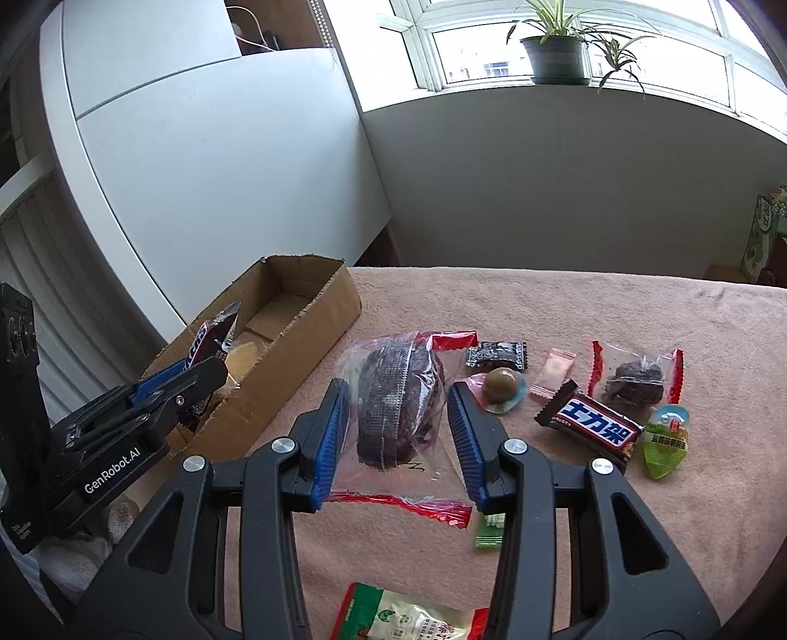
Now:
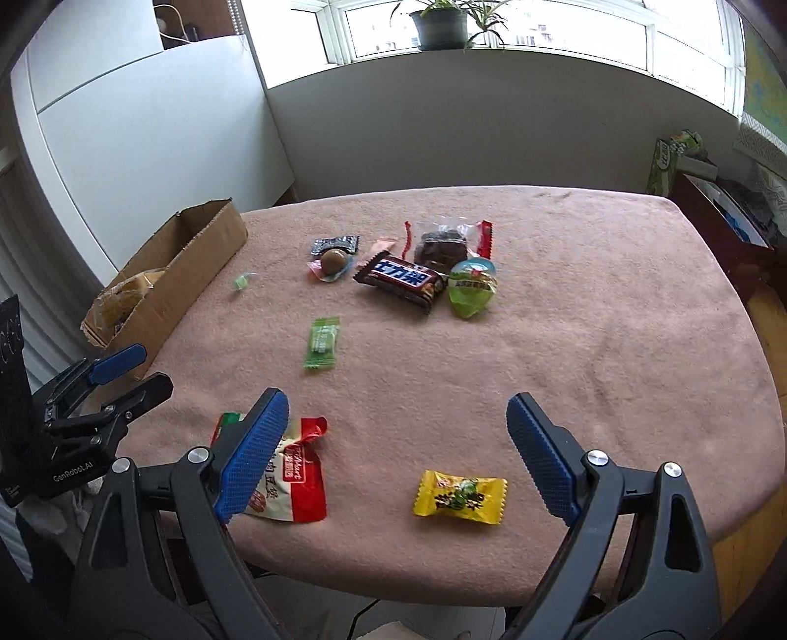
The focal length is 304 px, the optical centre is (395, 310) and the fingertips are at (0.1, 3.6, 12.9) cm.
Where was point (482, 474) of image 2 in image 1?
out of view
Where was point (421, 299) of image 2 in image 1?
[619, 461]
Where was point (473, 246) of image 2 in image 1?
[668, 386]
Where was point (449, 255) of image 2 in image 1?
[647, 399]
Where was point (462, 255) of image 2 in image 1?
[658, 399]
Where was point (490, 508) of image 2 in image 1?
out of view
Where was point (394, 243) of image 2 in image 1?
[572, 362]
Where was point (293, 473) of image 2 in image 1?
out of view
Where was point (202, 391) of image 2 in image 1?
[319, 544]
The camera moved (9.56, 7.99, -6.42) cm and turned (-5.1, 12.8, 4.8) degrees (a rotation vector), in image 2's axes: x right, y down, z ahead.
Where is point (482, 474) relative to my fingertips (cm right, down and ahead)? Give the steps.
In image 1: out of view, so can't triangulate
Depth ≈ 15.0 cm
Right of the camera ≈ 5.0 cm
Down from the camera ≈ 9.4 cm
Offset = (right, down, depth) - fingertips = (5.0, 9.4, 15.0) - (0.1, 3.6, 12.9) = (4.9, 5.8, 2.1) cm
Would the fingertips close on that exact spot? no
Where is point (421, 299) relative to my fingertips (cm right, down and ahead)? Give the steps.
In image 1: (619, 461)
Lens distortion: too large to triangulate
Depth ≈ 23.4 cm
Right of the camera = (x - centre x) × depth / focal length = (421 - 395) × 23.4 / 304 = 2.0 cm
Down from the camera = (y - centre y) × depth / focal length = (299 - 310) × 23.4 / 304 = -0.8 cm
Offset = (right, down, depth) - fingertips = (2.0, -0.8, 23.4) - (0.1, 3.6, 12.9) = (1.9, -4.4, 10.5) cm
Would the fingertips close on that exact spot? no
